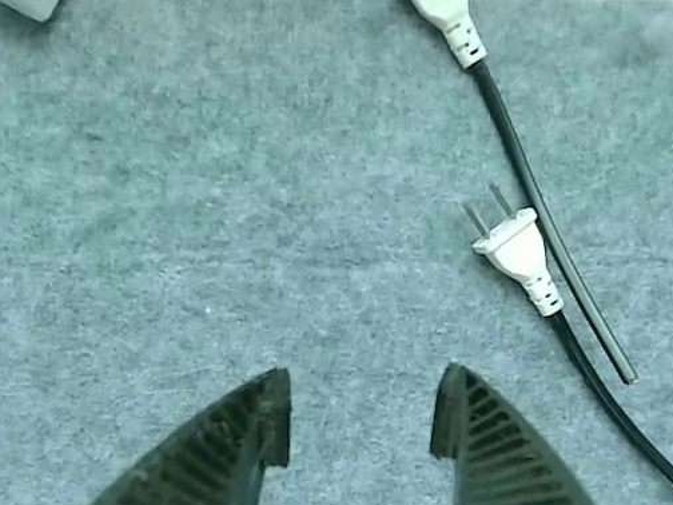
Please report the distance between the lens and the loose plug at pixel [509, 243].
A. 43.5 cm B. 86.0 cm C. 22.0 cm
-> C. 22.0 cm
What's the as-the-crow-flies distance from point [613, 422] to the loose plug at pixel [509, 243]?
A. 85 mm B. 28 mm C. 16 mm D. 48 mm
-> A. 85 mm
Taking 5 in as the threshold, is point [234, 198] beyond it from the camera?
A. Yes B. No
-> A. Yes
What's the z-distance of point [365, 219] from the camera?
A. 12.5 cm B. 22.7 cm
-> B. 22.7 cm
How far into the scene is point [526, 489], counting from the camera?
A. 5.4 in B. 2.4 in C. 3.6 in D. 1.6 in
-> C. 3.6 in
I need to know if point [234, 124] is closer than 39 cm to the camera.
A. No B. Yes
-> B. Yes
